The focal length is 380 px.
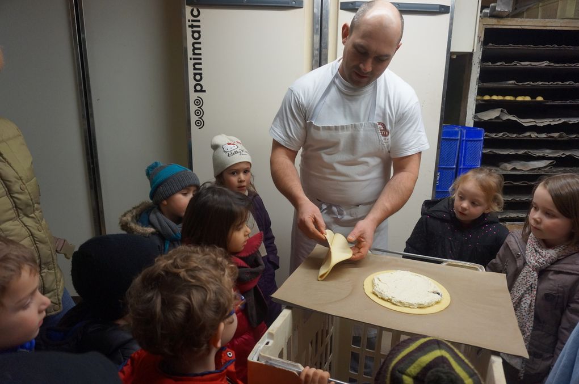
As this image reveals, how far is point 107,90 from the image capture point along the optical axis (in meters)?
2.18

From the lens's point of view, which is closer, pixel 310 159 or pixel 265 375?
pixel 265 375

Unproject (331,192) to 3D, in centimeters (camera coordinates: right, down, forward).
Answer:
(17, 0, 149)

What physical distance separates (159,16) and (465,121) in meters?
1.98

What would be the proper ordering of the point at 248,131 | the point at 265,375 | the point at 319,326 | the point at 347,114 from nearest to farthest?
the point at 265,375
the point at 319,326
the point at 347,114
the point at 248,131

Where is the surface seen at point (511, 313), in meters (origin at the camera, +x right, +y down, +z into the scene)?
(0.54, 0.30, 0.92)

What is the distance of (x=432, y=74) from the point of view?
195 cm

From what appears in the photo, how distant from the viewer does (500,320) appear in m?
0.90

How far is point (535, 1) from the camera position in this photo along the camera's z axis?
2.72 meters

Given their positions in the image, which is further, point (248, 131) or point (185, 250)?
point (248, 131)

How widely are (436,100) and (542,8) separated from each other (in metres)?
1.48

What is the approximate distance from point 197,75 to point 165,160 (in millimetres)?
640

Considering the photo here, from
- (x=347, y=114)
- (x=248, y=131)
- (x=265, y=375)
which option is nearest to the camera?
(x=265, y=375)

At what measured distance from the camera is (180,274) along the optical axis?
27.8 inches

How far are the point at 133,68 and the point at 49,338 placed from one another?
1686 mm

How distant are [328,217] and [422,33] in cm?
110

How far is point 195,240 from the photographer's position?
115cm

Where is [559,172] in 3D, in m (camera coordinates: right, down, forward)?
(1.82, -0.13, 2.55)

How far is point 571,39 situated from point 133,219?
3.00m

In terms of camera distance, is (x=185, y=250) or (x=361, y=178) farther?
(x=361, y=178)

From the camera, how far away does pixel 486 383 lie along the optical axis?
31.1 inches

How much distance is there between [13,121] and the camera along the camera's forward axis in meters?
2.11

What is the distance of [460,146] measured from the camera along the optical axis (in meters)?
2.19
